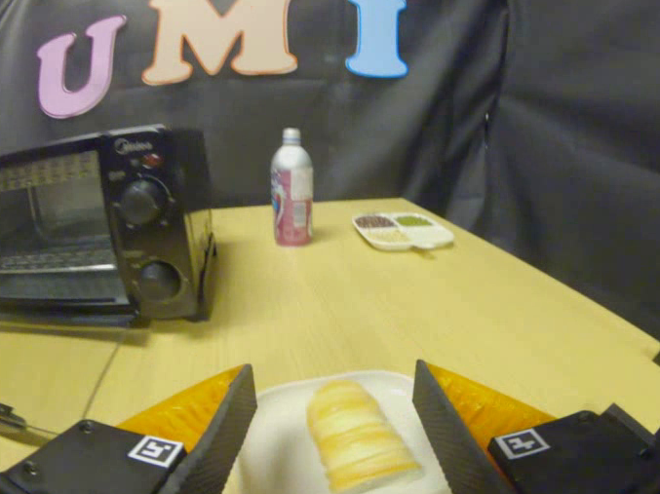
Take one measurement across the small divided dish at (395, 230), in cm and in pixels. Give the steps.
Physical size ≈ 15.9 cm
Edge pixels: (358, 231), (450, 231)
Size in pixels = 450 - 358 = 92 px
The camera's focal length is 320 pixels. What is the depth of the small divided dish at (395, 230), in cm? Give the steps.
Depth = focal length * physical size / size in pixels = 320 * 15.9 / 92 = 55.3 cm
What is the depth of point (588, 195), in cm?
55.0
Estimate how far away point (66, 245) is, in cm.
34.6
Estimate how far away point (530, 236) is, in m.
0.727
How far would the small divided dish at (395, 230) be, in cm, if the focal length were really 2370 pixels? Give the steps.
Depth = focal length * physical size / size in pixels = 2370 * 15.9 / 92 = 409.6 cm
